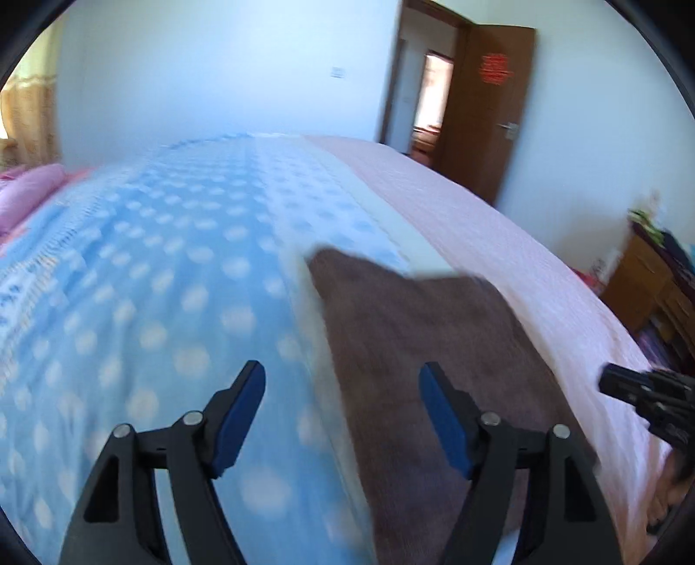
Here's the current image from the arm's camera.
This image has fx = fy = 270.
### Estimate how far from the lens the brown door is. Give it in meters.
1.62 m

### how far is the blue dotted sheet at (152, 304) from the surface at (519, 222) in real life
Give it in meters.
2.35 m

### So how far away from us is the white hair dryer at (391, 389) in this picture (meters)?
White hair dryer not visible

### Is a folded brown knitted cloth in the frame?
Yep

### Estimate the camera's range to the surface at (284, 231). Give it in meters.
0.33 m

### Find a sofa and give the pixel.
No sofa visible

